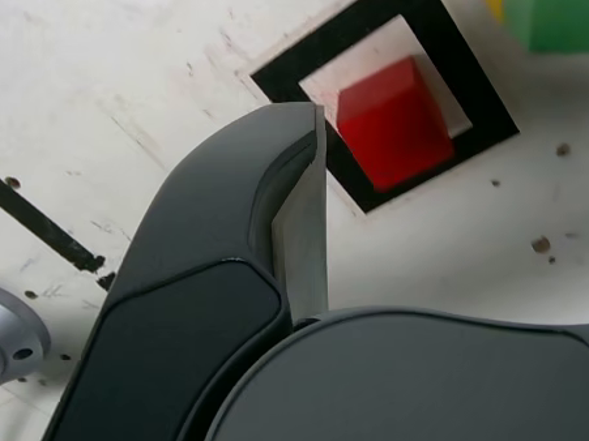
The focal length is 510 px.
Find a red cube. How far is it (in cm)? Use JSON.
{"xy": [396, 121], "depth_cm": 21.5}
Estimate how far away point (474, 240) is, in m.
0.301
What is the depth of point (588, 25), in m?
0.162
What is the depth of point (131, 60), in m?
0.260
